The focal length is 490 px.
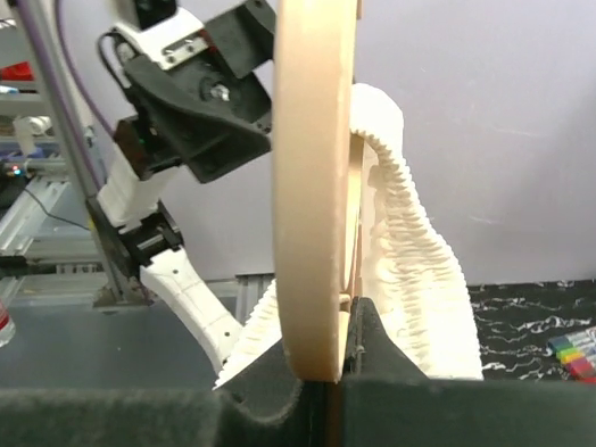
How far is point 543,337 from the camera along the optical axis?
0.85 meters

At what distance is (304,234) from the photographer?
0.06 metres

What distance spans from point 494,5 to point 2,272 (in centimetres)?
102.5

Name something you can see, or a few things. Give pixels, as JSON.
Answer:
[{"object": "hanger", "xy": [314, 141]}]

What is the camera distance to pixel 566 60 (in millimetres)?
742

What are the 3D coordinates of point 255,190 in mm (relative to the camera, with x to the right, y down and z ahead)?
(-71, -57, 892)

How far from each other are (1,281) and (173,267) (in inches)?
19.75

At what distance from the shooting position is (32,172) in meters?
1.29

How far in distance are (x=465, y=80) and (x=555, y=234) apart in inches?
15.93

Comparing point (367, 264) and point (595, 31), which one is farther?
point (595, 31)

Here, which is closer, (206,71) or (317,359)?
(317,359)

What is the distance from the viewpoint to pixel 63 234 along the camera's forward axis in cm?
110.1

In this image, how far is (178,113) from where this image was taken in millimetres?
375

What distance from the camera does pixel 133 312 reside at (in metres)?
0.95

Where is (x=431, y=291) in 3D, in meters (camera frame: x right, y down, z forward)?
(0.049, 0.025, 0.176)

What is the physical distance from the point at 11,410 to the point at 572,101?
0.91m

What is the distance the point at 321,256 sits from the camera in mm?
65

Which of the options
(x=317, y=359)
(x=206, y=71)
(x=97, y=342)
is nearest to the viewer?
(x=317, y=359)
